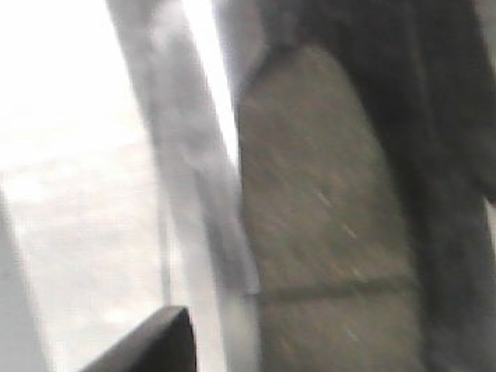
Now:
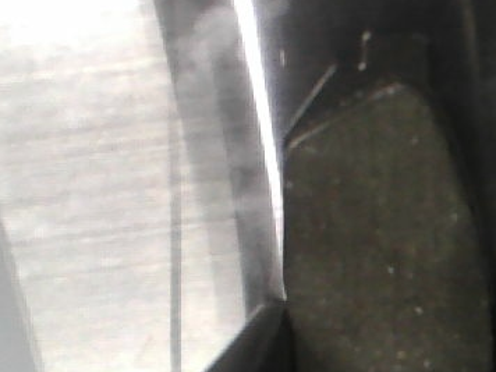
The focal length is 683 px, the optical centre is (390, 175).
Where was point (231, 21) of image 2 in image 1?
[180, 10]
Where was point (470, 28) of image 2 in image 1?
[372, 3]
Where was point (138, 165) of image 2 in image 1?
[112, 134]
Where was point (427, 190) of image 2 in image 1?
[345, 129]
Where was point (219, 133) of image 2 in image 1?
[177, 103]
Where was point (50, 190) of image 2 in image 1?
[39, 162]
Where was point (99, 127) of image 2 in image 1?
[78, 105]
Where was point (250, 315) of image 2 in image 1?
[213, 256]
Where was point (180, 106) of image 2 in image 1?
[143, 83]
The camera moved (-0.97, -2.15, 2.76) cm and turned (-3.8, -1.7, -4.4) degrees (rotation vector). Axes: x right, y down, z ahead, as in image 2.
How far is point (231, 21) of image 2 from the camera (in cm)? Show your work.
Match in image 1: (180, 10)
Lens distortion: small
Without the rotation = (180, 10) rotated by (3.8, 1.7, 4.4) degrees = (213, -52)
Shift in y = -52 - 21 = -73 px
Pixels from centre = -52 - 175 = -227 px
Depth = (focal length * move down - pixels from centre * move ahead) / shift = (683 * (-2.15) - (-227) * 2.76) / (-73) = (-1468.45 - (-626.52)) / (-73) = -841.93 / (-73) = 11.5 cm
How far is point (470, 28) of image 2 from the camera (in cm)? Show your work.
Match in image 1: (372, 3)
Lens distortion: small
Without the rotation = (372, 3) rotated by (3.8, 1.7, 4.4) degrees = (407, -46)
Shift in y = -46 - 28 = -74 px
Pixels from centre = -46 - 175 = -221 px
Depth = (focal length * move down - pixels from centre * move ahead) / shift = (683 * (-2.15) - (-221) * 2.76) / (-74) = (-1468.45 - (-609.96)) / (-74) = -858.49 / (-74) = 11.6 cm
